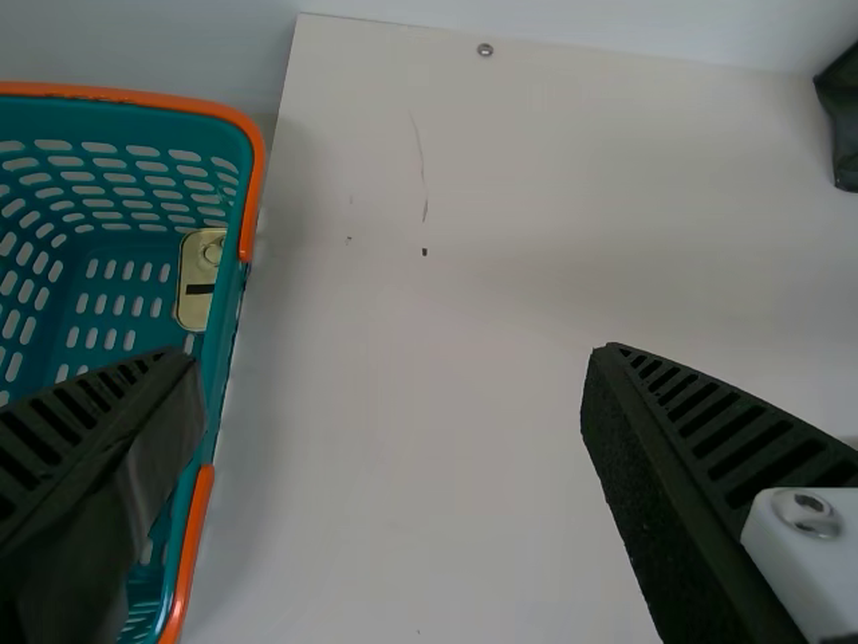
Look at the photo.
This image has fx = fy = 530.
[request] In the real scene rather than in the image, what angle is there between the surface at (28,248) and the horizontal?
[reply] around 82°
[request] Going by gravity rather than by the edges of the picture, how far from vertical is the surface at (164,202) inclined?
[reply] around 6°
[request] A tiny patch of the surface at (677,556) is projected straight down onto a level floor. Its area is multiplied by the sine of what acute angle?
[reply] around 6°
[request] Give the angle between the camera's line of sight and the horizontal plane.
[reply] around 72°
